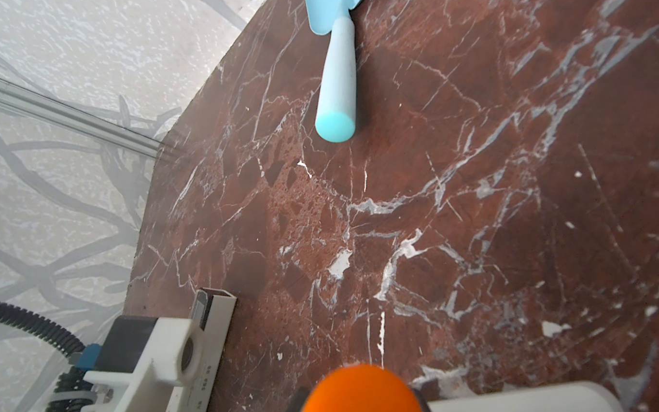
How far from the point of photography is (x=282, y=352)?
225mm

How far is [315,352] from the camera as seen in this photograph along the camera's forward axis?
0.657 feet

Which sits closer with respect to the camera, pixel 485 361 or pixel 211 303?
pixel 485 361

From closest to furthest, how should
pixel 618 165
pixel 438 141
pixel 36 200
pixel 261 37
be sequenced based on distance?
pixel 618 165, pixel 438 141, pixel 261 37, pixel 36 200

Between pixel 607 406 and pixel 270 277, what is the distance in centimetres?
21.4

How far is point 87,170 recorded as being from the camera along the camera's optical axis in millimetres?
698

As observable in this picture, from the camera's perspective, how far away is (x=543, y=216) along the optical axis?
0.123 m

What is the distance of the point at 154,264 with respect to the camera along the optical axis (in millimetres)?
513

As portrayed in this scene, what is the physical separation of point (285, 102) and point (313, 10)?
0.078 metres

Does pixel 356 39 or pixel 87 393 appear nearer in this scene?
pixel 87 393

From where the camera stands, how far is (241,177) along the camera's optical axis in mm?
355

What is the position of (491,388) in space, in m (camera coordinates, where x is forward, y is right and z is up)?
(0.122, 0.064, -0.067)

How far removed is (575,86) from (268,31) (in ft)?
1.197

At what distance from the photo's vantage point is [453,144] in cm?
16.4

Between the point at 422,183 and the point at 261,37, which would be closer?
the point at 422,183

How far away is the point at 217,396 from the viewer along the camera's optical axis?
0.904ft

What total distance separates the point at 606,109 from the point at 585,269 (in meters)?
0.058

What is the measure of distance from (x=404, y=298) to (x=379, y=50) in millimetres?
163

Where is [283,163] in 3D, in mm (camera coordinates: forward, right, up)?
(294, -40, 35)

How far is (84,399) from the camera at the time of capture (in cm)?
18.2

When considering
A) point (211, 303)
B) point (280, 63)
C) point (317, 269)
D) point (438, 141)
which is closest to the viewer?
point (438, 141)

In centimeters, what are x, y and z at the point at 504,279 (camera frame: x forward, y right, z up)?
(12.8, 7.2, -2.8)

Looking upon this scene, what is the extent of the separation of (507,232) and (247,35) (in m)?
0.446
